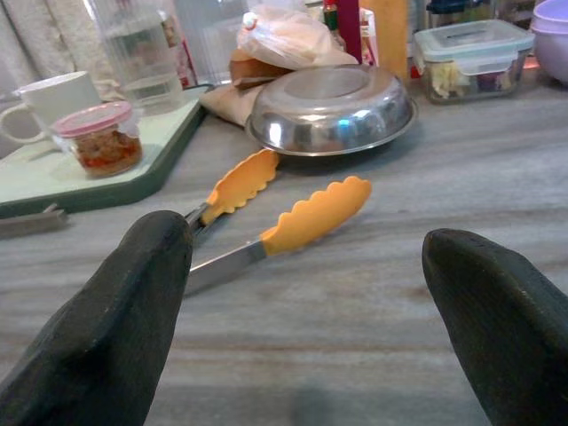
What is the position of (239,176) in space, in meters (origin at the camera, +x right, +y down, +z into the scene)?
(-0.039, -0.030, 0.289)

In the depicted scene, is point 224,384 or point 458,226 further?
point 458,226

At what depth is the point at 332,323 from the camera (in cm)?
18.8

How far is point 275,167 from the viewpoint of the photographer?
321mm

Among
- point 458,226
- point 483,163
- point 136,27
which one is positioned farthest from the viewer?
point 136,27

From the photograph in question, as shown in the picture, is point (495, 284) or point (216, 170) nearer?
point (495, 284)

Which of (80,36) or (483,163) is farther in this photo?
(80,36)

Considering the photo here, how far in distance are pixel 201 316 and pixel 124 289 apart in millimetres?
154

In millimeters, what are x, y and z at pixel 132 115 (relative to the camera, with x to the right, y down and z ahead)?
(-154, -97, 358)

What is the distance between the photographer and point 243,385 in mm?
170

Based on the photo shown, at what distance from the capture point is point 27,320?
236mm

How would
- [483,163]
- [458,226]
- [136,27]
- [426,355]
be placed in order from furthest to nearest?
[136,27], [483,163], [458,226], [426,355]

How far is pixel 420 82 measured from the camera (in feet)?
1.484

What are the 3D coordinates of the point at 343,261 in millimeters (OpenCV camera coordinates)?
(34, 29, 224)

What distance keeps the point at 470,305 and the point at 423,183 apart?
0.213 metres

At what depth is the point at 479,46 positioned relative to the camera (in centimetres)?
36.0

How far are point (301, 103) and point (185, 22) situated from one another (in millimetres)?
443

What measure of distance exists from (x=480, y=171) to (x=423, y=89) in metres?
0.197

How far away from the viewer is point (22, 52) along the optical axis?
74.6 cm

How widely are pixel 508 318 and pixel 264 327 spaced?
0.145 m

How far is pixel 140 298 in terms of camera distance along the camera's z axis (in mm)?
66

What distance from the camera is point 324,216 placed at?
22.9 centimetres

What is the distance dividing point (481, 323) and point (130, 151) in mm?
359
